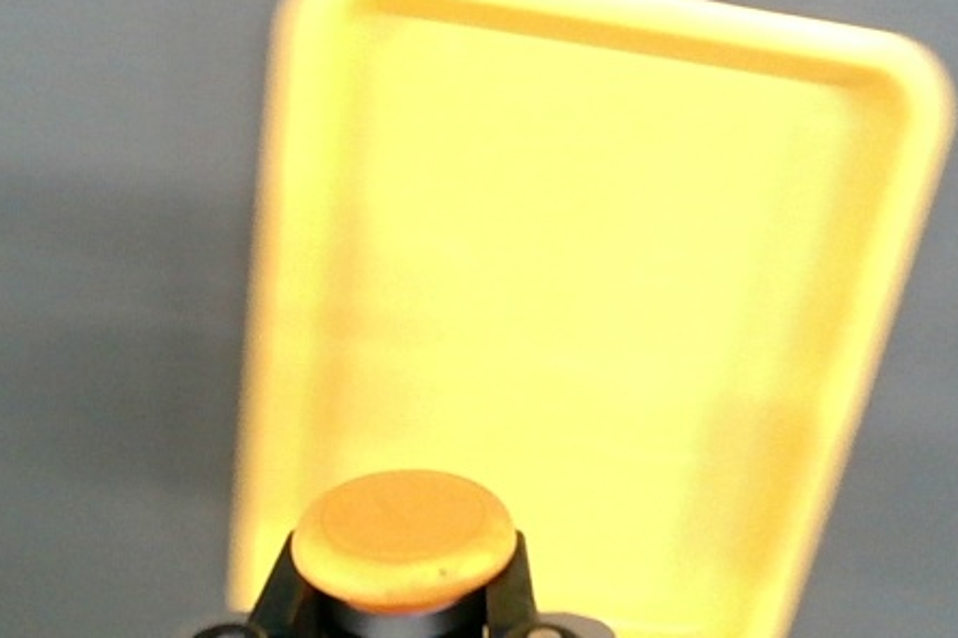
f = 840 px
Is the yellow button at (390,541)'s width under 8 centimetres?
yes
Could you check which is nearer to the camera, the yellow tray or the yellow button at (390,541)?
the yellow button
